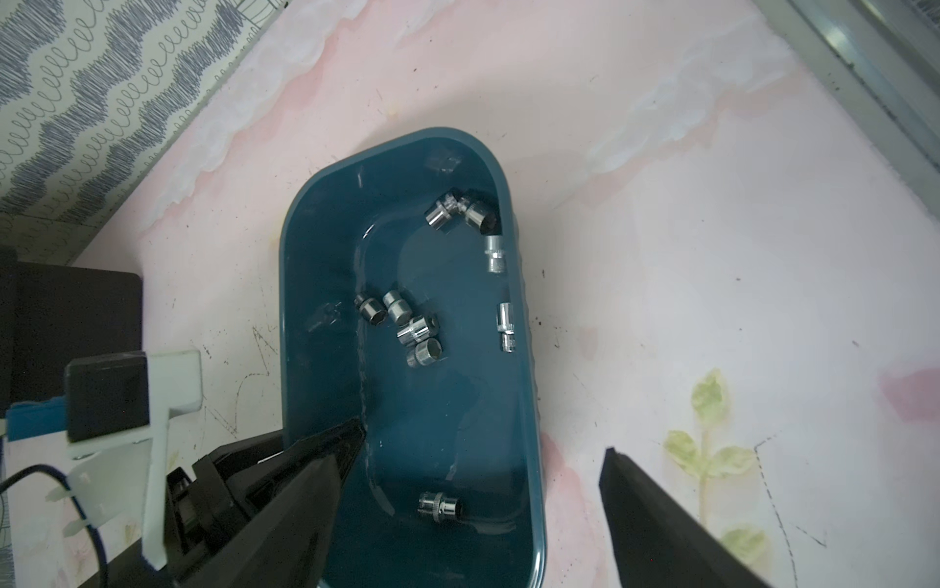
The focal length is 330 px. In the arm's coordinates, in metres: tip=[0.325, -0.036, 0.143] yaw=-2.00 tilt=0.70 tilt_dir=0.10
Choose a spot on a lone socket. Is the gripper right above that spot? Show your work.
Lone socket: at (439, 504)
Going straight down, the gripper lands at: (546, 396)
Gap right in the image ≈ -0.071 m
Gap up in the image ≈ -0.071 m
Image right, in the arm's axes = (cos(yaw), sin(yaw)) = (cos(-2.00), sin(-2.00)) = (-0.416, -0.909)
Image up, in the arm's axes = (-sin(yaw), cos(yaw)) = (0.909, -0.416)
Move = gap right · image right + gap up · image up = -0.071 · (-0.416, -0.909) + (-0.071) · (0.909, -0.416) = (-0.035, 0.094) m
Target = tip + move = (0.325, -0.036) + (-0.035, 0.094) = (0.290, 0.058) m
Distance to move = √((-0.035)² + 0.094²) = 0.100 m
Lined up (within 0.02 m)? 0.100 ≥ 0.02, so no
